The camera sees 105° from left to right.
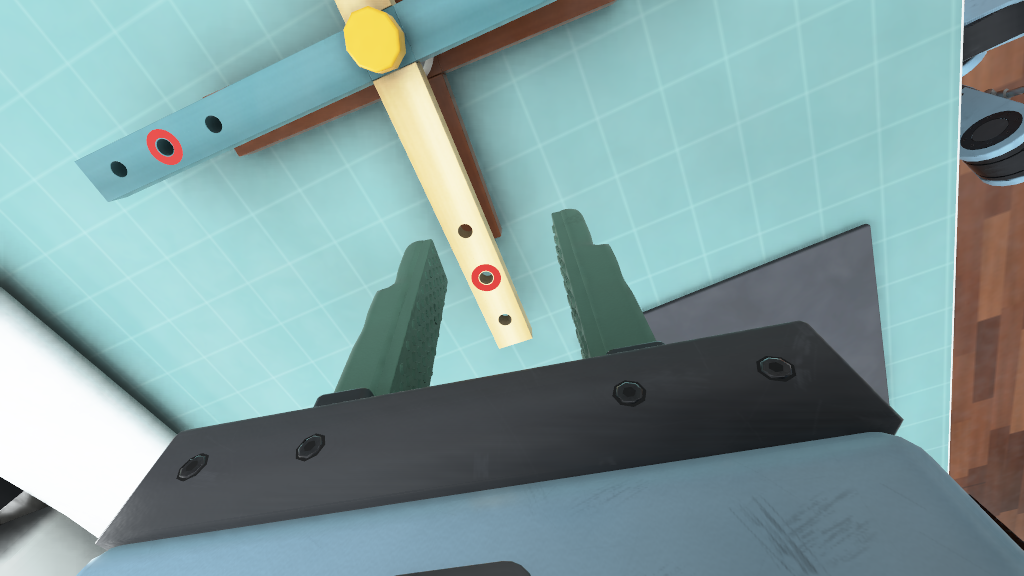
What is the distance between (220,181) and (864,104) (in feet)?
1.711

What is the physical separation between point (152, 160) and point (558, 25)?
29.3 centimetres

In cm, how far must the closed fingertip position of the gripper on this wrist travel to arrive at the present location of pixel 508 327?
18.3

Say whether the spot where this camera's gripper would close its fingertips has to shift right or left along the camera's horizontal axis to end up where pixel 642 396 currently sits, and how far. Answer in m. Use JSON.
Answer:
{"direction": "right", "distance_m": 0.025}

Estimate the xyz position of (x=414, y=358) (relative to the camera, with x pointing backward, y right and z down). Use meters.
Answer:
(-0.106, -0.026, 0.019)

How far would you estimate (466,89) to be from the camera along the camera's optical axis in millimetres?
306

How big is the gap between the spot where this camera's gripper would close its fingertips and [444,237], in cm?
21.6

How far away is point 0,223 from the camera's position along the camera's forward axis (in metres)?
0.356

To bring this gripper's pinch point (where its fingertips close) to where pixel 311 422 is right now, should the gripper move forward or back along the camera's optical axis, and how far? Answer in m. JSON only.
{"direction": "back", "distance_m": 0.084}

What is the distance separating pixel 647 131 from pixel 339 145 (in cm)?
24.8

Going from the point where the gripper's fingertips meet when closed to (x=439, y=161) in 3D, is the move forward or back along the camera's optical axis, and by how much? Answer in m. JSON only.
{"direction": "forward", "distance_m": 0.119}

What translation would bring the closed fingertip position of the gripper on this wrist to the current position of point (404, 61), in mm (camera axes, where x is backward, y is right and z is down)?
(-93, -60, -124)

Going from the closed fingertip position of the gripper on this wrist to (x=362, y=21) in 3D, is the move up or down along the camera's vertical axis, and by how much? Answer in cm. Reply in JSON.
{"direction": "up", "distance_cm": 13.0}

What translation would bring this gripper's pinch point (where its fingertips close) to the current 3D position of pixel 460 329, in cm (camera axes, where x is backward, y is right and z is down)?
(-24.9, -4.6, 5.7)

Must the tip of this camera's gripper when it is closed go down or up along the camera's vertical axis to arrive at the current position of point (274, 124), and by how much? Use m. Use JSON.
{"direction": "up", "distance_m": 0.092}

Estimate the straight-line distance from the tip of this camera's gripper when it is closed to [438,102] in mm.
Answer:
191

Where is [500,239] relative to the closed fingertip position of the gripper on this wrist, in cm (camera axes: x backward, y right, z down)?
(-20.7, -0.5, -2.8)

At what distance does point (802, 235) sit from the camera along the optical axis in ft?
1.166

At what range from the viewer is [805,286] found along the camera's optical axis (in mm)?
371

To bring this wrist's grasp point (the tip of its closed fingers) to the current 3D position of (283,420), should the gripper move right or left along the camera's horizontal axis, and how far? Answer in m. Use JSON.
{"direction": "left", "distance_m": 0.034}
